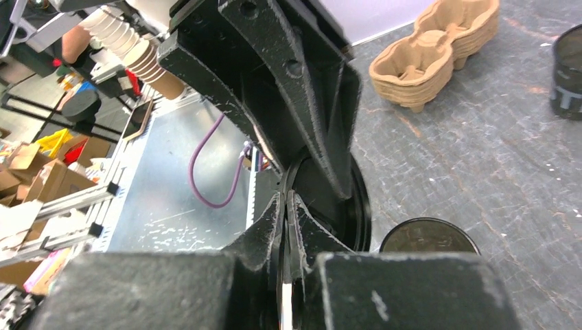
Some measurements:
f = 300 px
[INFO] the black cup located at (566, 89) fingertip range: 39.1 centimeters
